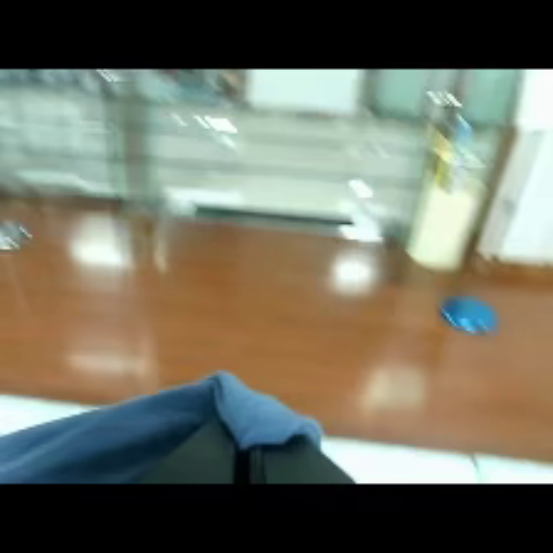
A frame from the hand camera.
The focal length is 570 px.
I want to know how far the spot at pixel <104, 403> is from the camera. 94.3 cm
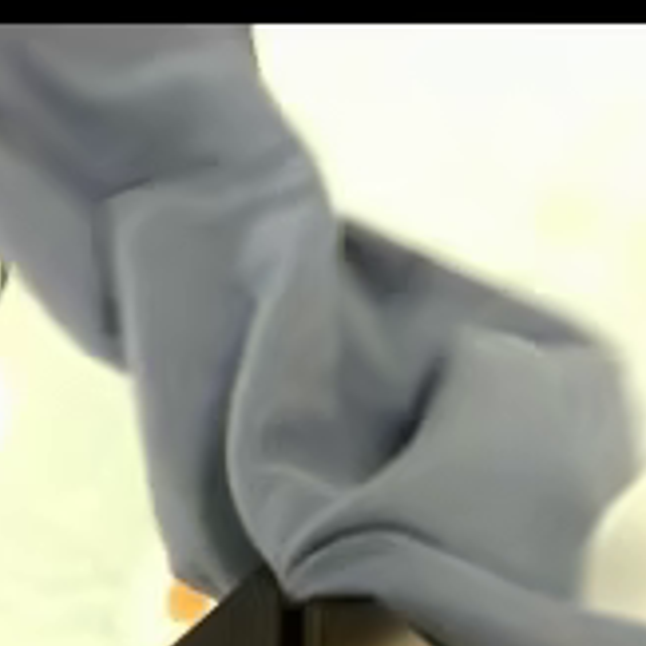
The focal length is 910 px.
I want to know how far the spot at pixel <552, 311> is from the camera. 59.1 cm
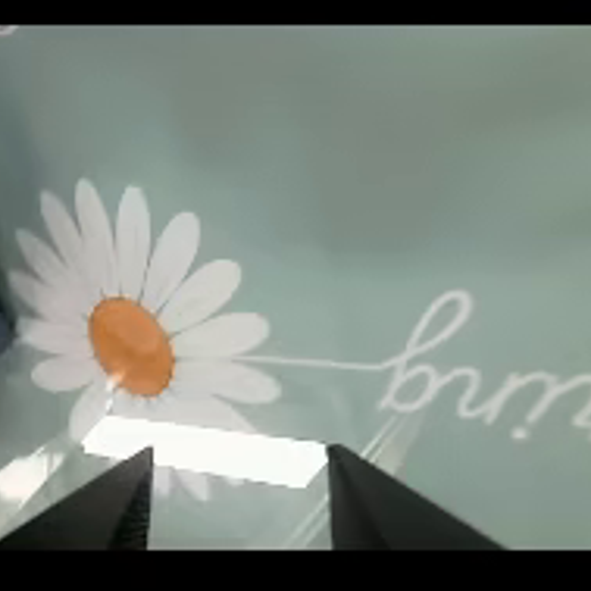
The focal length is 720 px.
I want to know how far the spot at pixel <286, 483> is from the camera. 24.9 cm
